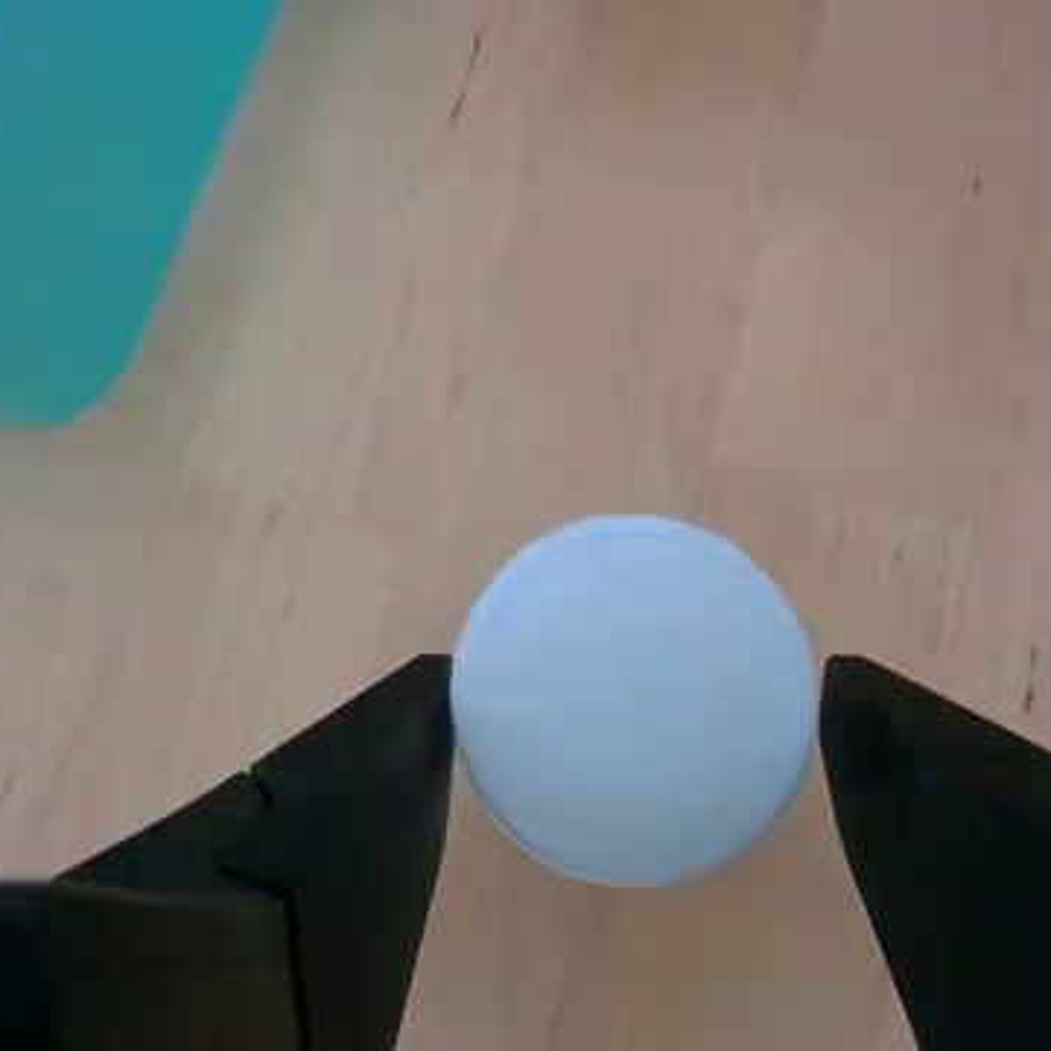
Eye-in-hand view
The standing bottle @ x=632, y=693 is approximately 4 cm in width.
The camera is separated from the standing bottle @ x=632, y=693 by 10 cm.
